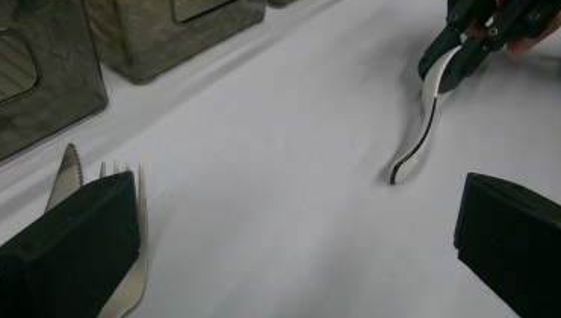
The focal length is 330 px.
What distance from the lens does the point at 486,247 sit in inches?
2.93

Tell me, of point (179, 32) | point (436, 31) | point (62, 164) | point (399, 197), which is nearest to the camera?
point (62, 164)

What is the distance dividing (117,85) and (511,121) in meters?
0.292

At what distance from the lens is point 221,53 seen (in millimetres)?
260

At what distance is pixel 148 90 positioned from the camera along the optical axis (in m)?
0.217

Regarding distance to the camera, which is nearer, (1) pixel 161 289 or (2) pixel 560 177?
(1) pixel 161 289

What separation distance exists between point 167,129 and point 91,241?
0.137 m

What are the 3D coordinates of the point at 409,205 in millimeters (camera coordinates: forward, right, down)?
(188, 73, 26)

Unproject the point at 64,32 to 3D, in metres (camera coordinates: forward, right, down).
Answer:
(0.155, -0.105, -0.061)

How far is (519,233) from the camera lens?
6.7 centimetres

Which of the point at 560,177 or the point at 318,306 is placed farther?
the point at 560,177

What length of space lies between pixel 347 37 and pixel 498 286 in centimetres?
27.8

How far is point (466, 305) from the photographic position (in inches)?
6.05

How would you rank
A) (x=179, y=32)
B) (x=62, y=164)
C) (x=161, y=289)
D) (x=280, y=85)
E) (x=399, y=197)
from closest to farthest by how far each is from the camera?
(x=161, y=289) → (x=62, y=164) → (x=399, y=197) → (x=179, y=32) → (x=280, y=85)

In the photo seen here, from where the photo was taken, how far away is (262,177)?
18.4cm

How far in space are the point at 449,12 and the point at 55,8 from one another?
0.250 metres

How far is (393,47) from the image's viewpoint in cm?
31.1

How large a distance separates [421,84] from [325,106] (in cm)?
9.6

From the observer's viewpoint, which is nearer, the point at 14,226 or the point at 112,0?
the point at 14,226

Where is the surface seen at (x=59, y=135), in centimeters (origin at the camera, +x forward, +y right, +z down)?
(18.0, -12.5, -1.3)

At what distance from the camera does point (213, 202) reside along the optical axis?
168 millimetres

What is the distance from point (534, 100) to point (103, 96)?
1.094ft

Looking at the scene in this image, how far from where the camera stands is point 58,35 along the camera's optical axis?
153 millimetres
